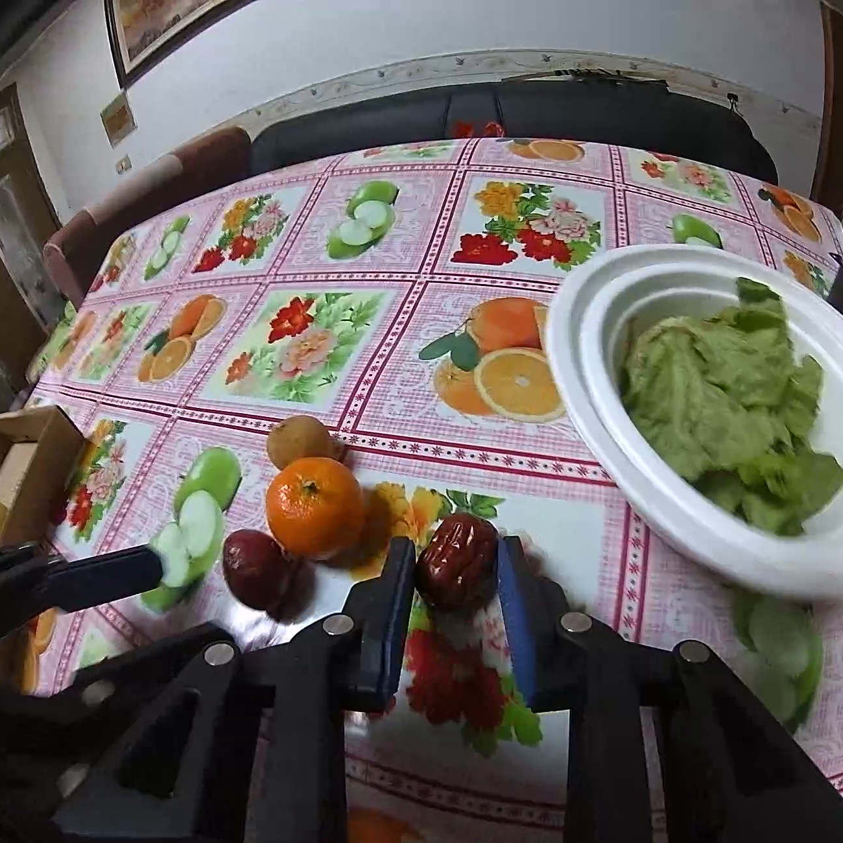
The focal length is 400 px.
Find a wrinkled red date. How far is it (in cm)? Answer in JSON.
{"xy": [456, 566], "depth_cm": 11.2}
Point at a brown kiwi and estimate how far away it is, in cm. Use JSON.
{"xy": [299, 441], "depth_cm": 14.3}
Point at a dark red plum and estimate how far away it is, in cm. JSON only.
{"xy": [256, 566], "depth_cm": 11.7}
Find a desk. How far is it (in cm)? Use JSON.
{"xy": [325, 213], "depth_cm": 26.7}
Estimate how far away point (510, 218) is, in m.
0.24
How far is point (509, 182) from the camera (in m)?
0.25
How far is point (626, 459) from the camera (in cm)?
8.3
